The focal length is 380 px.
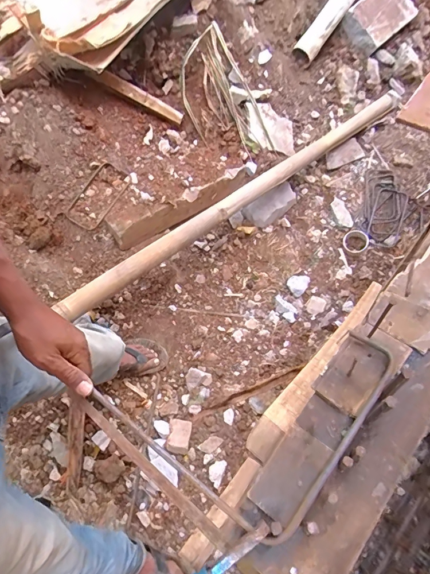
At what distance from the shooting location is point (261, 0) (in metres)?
1.55

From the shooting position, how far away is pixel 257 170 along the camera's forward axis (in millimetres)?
1539

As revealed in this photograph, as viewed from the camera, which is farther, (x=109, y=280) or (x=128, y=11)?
(x=128, y=11)

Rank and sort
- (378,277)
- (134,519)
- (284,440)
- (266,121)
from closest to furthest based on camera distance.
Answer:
(284,440)
(134,519)
(378,277)
(266,121)

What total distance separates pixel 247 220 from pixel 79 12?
2.728 feet

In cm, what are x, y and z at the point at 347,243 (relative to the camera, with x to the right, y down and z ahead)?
(50.4, -16.2, 144.2)

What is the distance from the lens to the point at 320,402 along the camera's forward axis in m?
0.43

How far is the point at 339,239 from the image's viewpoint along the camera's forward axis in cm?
145.6

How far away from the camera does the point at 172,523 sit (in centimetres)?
99.0

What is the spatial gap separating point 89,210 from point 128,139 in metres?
0.33

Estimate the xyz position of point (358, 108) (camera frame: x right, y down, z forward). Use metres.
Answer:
(0.655, -0.810, 1.773)

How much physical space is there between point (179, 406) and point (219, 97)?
1.17 meters

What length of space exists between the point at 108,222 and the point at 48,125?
1.191ft

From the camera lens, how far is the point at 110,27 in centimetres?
124.4

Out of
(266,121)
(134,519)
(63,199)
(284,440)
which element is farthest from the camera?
(266,121)

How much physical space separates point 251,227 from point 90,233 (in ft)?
1.93

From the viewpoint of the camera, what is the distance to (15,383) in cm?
53.7

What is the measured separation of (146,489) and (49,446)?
0.30 m

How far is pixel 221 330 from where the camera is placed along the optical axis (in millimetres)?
1264

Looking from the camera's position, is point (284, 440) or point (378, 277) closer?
point (284, 440)

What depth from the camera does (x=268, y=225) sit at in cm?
147.7

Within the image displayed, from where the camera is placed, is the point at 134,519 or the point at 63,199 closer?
the point at 134,519

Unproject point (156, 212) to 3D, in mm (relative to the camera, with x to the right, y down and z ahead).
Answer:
(-195, -243, 1263)
